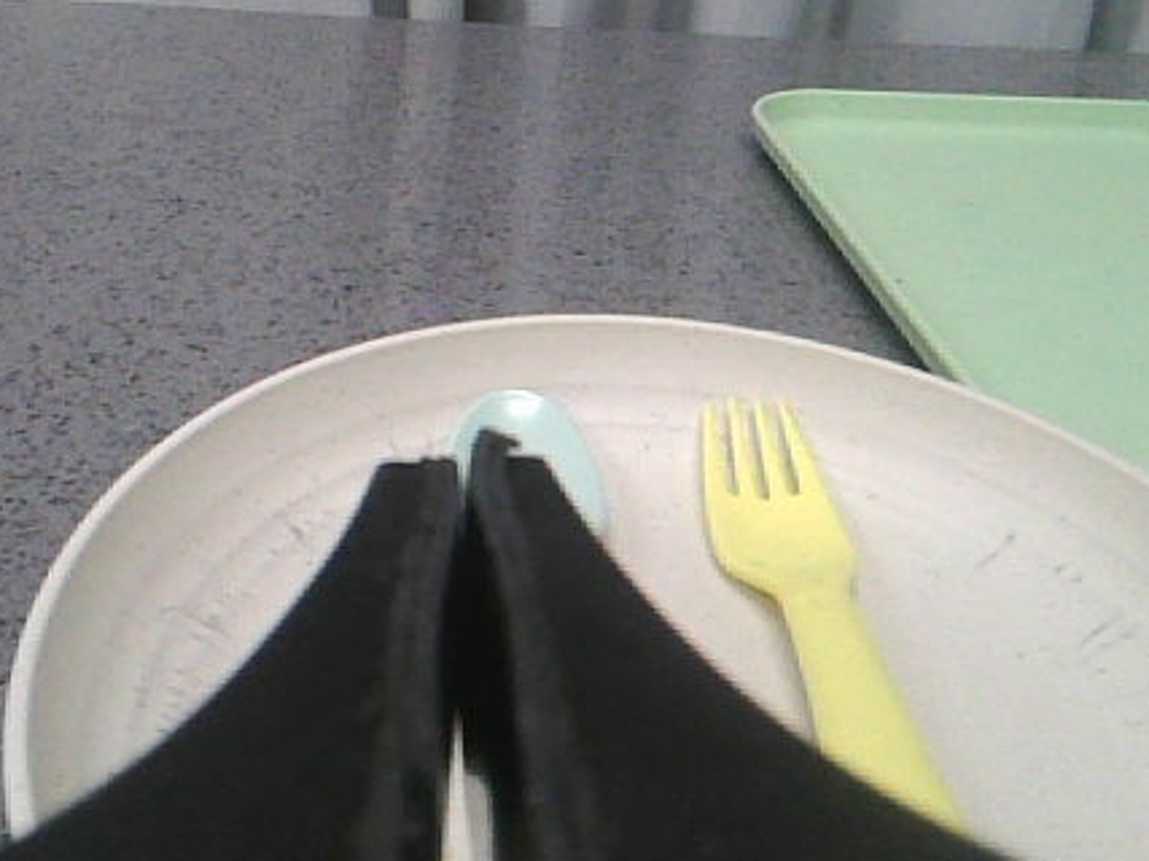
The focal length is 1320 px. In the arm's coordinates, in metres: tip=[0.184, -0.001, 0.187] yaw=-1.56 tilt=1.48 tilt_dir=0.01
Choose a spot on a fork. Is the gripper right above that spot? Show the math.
Fork: pixel (800, 566)
Where the gripper would land: below the picture
Offset right in the picture ≈ 0.073 m
Offset up in the picture ≈ 0.103 m
Picture right, in the arm's axes = (cos(yaw), sin(yaw)) = (cos(-1.56), sin(-1.56)) = (0.011, -1.000)
Picture up, in the arm's axes = (-sin(yaw), cos(yaw)) = (1.000, 0.011)
Move = offset right × picture right + offset up × picture up = 0.073 × (0.011, -1.000) + 0.103 × (1.000, 0.011) = (0.104, -0.072) m
Goal = tip + move = (0.184, -0.001) + (0.104, -0.072) = (0.288, -0.073) m
Distance to move = √(0.104² + (-0.072)²) = 0.126 m
Lined up (within 0.02 m)? 0.126 ≥ 0.02, so no
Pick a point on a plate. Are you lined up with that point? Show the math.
Plate: pixel (216, 517)
Where the gripper would land: below the picture
Offset right in the picture ≈ -0.034 m
Offset up in the picture ≈ 0.102 m
Picture right, in the arm's axes = (cos(yaw), sin(yaw)) = (cos(-1.56), sin(-1.56)) = (0.011, -1.000)
Picture up, in the arm's axes = (-sin(yaw), cos(yaw)) = (1.000, 0.011)
Move = offset right × picture right + offset up × picture up = -0.034 × (0.011, -1.000) + 0.102 × (1.000, 0.011) = (0.102, 0.035) m
Goal = tip + move = (0.184, -0.001) + (0.102, 0.035) = (0.286, 0.034) m
Distance to move = √(0.102² + 0.035²) = 0.108 m
Lined up (within 0.02 m)? 0.108 ≥ 0.02, so no
